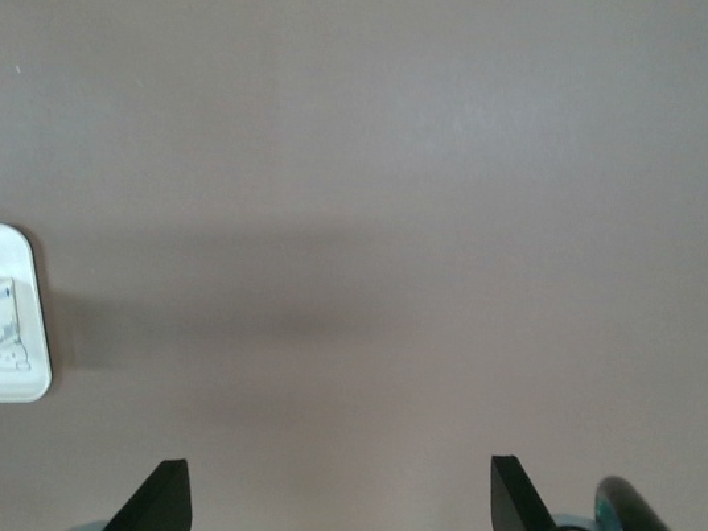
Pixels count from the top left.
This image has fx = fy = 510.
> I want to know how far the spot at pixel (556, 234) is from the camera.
Depth: 57.5 cm.
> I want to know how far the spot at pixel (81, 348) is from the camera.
Depth: 63.9 cm.
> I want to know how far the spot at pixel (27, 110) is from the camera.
Depth: 58.8 cm.
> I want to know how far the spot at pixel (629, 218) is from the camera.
Depth: 56.6 cm.
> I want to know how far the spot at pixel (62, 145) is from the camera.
Depth: 59.3 cm.
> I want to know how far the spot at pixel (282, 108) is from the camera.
Depth: 56.9 cm.
